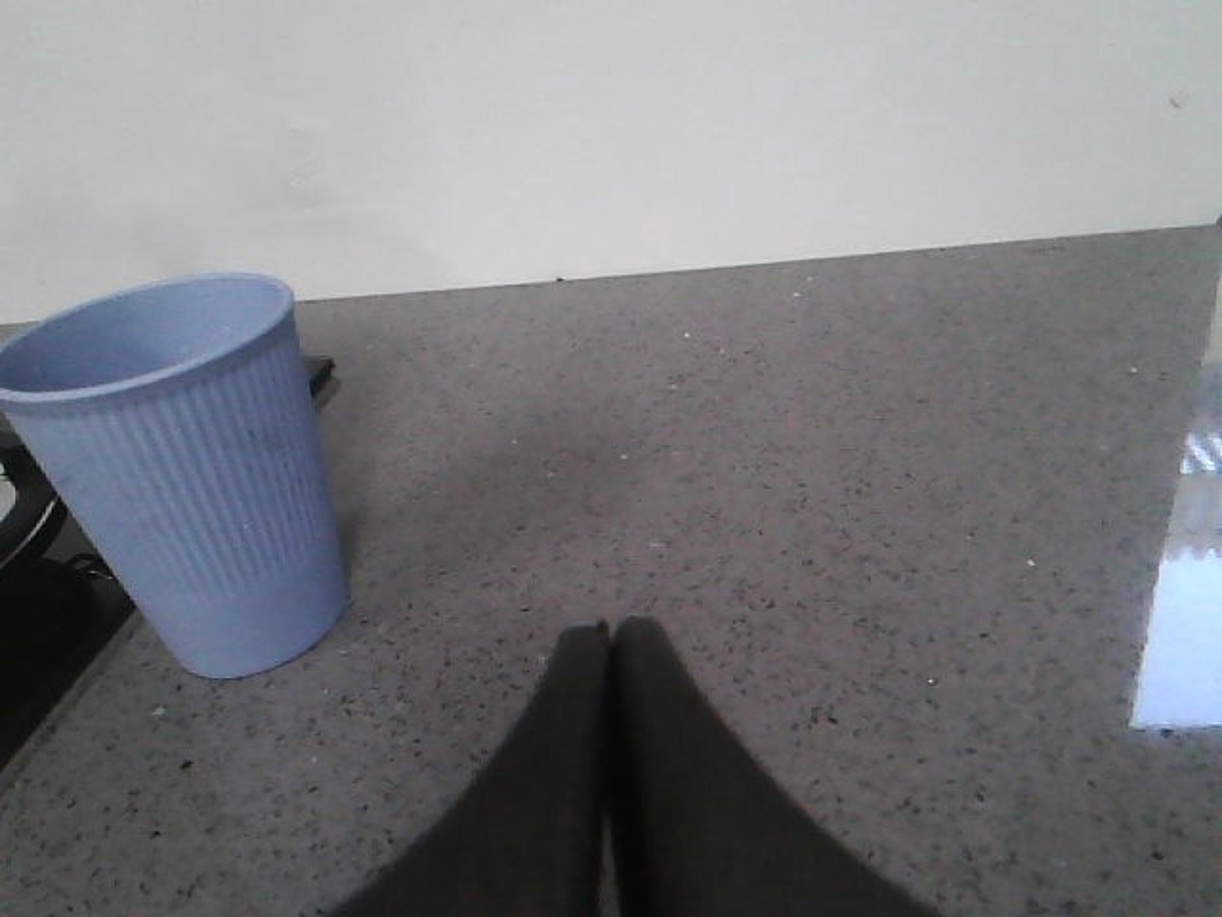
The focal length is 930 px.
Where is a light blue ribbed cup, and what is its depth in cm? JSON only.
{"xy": [159, 402], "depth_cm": 23.4}
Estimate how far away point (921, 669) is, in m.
0.260
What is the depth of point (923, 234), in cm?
52.2
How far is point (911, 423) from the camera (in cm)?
37.3
